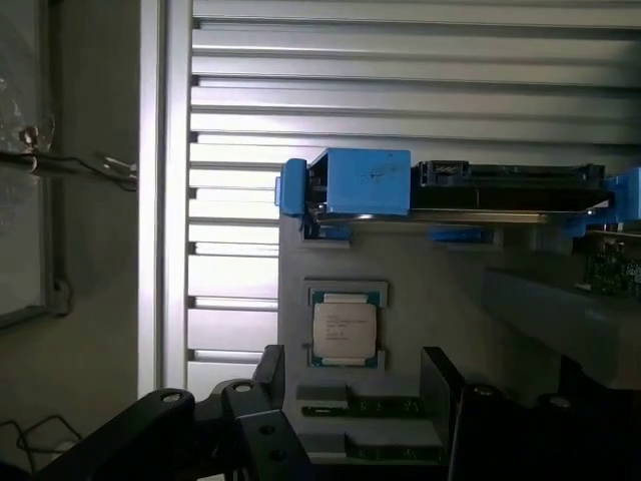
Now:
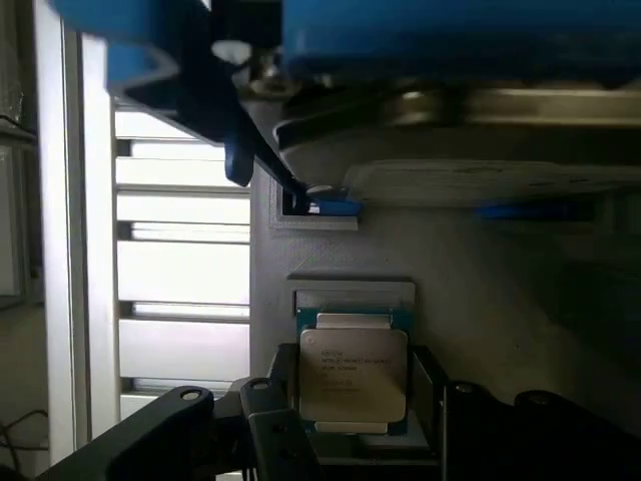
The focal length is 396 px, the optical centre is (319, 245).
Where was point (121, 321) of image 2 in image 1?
[189, 310]
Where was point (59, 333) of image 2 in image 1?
[146, 318]
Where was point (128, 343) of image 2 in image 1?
[194, 324]
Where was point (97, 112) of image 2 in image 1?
[176, 170]
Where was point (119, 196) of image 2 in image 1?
[190, 225]
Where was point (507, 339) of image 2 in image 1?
[450, 319]
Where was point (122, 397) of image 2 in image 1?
[189, 363]
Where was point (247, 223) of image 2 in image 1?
[276, 243]
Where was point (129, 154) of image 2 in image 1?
[195, 197]
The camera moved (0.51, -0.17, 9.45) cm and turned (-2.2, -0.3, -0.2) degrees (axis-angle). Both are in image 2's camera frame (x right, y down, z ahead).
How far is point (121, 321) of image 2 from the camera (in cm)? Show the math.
Match in image 1: (189, 310)
Lens distortion: small
Corrected for the turn = (189, 310) rotated by (2.2, 0.3, 0.2) degrees = (192, 294)
Shift in x = 192 - 121 = 71 px
Pixels from centre = 192 - 319 = -127 px
Depth = (focal length * move right - pixels from centre * move ahead) / shift = (396 * 0.51 - (-127) * 9.45) / 71 = (201.96 - (-1200.15)) / 71 = 1402.11 / 71 = 19.7 cm
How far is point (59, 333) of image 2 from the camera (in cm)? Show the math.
Match in image 1: (146, 318)
Lens distortion: small
Corrected for the turn = (146, 318) rotated by (2.2, 0.3, 0.2) degrees = (149, 302)
Shift in x = 149 - 59 = 90 px
Pixels from centre = 149 - 319 = -170 px
Depth = (focal length * move right - pixels from centre * move ahead) / shift = (396 * 0.51 - (-170) * 9.45) / 90 = (201.96 - (-1606.5)) / 90 = 1808.46 / 90 = 20.1 cm
